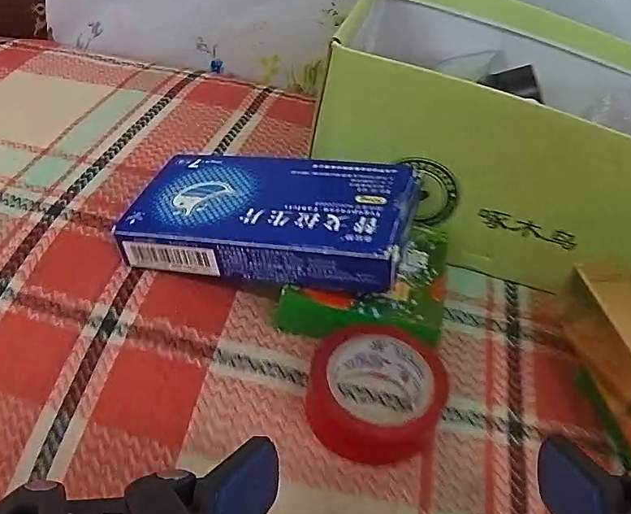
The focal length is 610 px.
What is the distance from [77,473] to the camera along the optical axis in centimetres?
16.8

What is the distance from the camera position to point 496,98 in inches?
8.35

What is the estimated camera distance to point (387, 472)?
0.612ft

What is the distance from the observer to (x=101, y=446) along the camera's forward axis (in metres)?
0.18

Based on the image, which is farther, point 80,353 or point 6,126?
point 6,126

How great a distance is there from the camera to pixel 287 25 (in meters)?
0.37

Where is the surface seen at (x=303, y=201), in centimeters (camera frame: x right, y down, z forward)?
(-0.5, -2.1, 22.4)

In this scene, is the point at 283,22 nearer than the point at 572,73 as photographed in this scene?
No

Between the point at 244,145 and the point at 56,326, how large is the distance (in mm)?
144

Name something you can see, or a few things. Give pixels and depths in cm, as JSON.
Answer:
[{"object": "green box", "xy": [577, 203], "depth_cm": 23.2}, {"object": "red tape roll", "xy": [376, 393], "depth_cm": 19.0}]

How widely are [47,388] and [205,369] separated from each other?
0.06 m

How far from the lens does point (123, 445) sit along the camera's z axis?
7.06 inches

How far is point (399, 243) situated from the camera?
204 millimetres

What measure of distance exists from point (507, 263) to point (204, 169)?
0.14m

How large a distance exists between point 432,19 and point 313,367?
24.6 cm

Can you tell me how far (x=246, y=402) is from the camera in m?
0.20

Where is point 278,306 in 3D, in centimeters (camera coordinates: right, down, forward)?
(-1.5, 1.9, 23.4)

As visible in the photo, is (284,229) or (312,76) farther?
(312,76)
